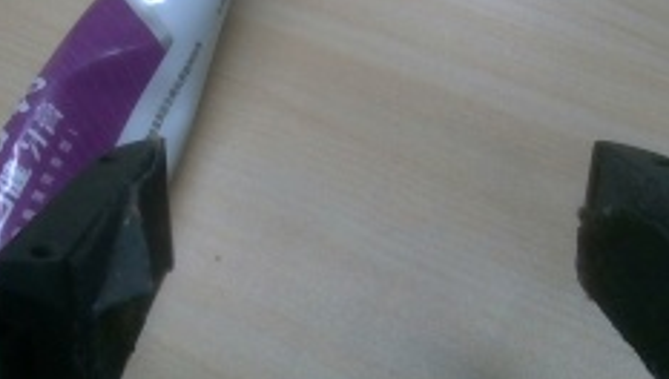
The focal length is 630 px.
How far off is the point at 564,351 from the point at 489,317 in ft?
0.054

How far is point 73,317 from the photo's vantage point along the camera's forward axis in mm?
67

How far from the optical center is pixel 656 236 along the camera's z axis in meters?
0.078

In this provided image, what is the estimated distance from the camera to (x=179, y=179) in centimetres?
15.7

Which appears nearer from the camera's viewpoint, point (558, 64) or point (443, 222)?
point (443, 222)

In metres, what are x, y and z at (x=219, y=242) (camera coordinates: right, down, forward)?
(-0.027, 0.012, 0.149)

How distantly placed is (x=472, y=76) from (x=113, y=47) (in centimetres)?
9.5

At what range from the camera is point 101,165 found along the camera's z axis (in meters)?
0.087

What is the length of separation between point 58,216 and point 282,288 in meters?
0.075

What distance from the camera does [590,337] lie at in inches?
5.47

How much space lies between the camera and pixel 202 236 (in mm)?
149

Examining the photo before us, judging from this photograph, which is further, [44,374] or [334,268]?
[334,268]

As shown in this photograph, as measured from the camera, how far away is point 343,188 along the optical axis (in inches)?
6.14

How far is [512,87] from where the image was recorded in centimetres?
17.1

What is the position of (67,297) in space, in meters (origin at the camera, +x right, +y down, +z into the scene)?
(-0.028, 0.011, 0.066)

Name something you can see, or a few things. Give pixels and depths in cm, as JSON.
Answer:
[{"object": "tube", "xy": [99, 78], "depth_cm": 13.8}]

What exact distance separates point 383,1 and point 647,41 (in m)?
0.078

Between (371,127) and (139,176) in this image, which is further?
(371,127)
